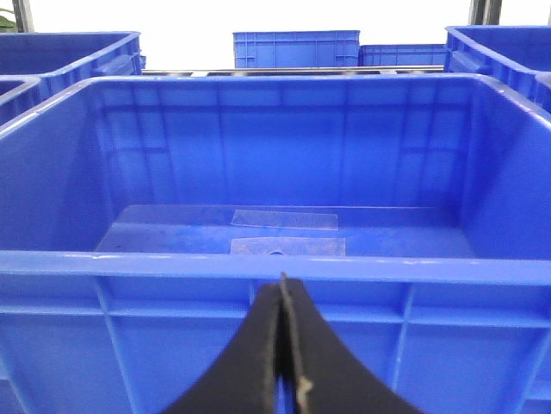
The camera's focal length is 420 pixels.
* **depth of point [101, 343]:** 21.2 centimeters
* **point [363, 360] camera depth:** 21.1 centimeters
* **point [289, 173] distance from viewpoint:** 50.7 centimeters
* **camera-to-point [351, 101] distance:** 46.0 centimeters
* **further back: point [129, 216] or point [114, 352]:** Point [129, 216]
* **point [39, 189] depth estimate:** 36.5 centimeters
